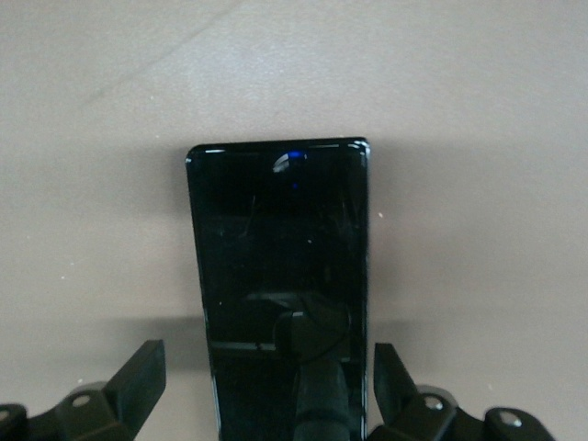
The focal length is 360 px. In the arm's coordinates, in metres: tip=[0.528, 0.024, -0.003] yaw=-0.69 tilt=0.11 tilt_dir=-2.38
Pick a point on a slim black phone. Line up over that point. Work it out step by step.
Slim black phone: at (280, 206)
Spot straight below the gripper: (272, 351)
Offset right in the image ≈ 0.005 m
Offset up in the image ≈ 0.069 m
Image right, in the arm's axes = (cos(yaw), sin(yaw)) = (cos(-0.69), sin(-0.69)) = (0.771, -0.637)
Image up, in the arm's axes = (-sin(yaw), cos(yaw)) = (0.637, 0.771)
Move = offset right · image right + offset up · image up = 0.005 · (0.771, -0.637) + 0.069 · (0.637, 0.771) = (0.048, 0.050) m
New position = tip + move = (0.528, 0.024) + (0.048, 0.050) = (0.576, 0.074) m
Distance to move = √(0.048² + 0.050²) = 0.069 m
Lined up before moving (within 0.02 m)? 0.069 ≥ 0.02, so no
